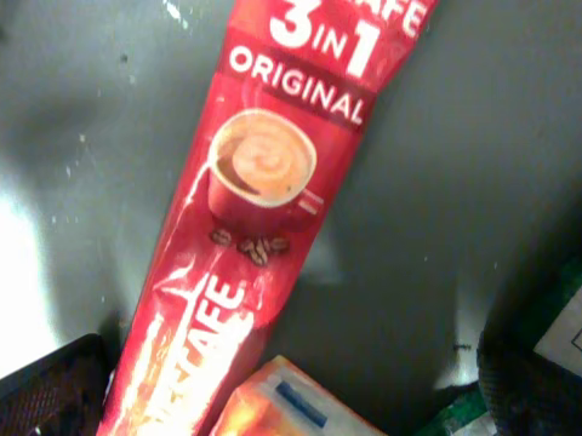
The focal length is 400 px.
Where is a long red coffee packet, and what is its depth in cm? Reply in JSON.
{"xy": [315, 52], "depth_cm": 7.0}
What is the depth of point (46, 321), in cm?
9.5
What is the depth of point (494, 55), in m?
0.075
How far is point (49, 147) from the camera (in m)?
0.084
